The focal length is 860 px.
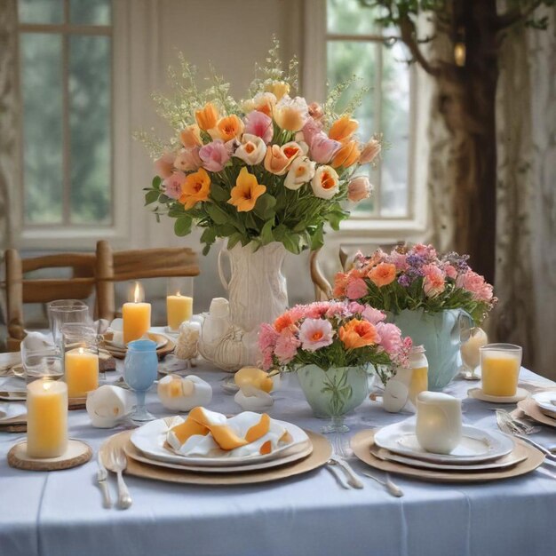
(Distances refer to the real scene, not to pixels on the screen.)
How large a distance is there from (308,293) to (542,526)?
8.32 feet

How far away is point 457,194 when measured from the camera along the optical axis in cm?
371

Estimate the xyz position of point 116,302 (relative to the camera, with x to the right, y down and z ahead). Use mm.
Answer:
(-654, 99, 3480)

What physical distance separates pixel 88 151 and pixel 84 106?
186 mm

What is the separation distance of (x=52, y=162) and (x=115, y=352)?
6.09ft

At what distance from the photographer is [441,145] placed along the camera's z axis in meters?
3.70

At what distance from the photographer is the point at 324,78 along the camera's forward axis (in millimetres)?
3582

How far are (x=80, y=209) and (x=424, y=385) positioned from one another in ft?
7.92

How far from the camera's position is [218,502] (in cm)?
107

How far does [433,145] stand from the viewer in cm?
370

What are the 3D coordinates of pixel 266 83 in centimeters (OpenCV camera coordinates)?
(-2, -39, 171)

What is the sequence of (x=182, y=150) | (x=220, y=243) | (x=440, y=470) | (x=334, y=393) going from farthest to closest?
1. (x=220, y=243)
2. (x=182, y=150)
3. (x=334, y=393)
4. (x=440, y=470)

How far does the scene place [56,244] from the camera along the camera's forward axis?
348 centimetres

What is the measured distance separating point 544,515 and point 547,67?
2.87 meters

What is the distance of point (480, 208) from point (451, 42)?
717mm

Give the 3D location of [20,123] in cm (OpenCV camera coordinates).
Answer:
(-104, -62, 346)

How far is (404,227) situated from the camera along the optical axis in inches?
147

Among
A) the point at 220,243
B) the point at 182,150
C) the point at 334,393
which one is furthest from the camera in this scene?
the point at 220,243

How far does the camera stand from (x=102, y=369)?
1.76 meters

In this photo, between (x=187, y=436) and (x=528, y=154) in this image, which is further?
(x=528, y=154)

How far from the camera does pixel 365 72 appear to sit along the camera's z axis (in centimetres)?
375

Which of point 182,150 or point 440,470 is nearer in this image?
point 440,470
